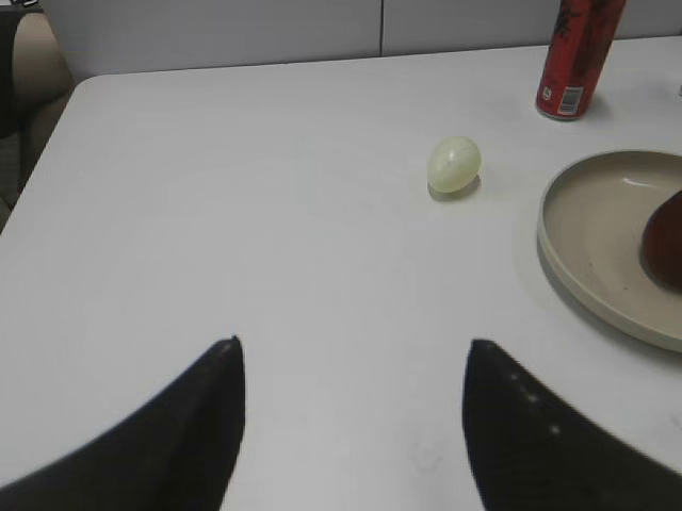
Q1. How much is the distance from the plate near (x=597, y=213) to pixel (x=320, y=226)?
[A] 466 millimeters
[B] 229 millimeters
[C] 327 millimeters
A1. B

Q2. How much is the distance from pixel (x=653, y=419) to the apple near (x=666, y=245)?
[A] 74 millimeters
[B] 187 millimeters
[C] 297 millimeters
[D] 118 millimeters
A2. D

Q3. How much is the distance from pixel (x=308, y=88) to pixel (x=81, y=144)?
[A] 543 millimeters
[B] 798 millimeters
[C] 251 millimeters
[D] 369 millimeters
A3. C

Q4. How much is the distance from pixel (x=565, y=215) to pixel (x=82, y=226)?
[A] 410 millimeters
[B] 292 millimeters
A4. A

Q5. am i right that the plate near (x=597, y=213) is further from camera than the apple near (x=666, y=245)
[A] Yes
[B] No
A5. A

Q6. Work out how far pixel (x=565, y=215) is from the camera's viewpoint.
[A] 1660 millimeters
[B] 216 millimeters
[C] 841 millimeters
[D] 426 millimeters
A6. D

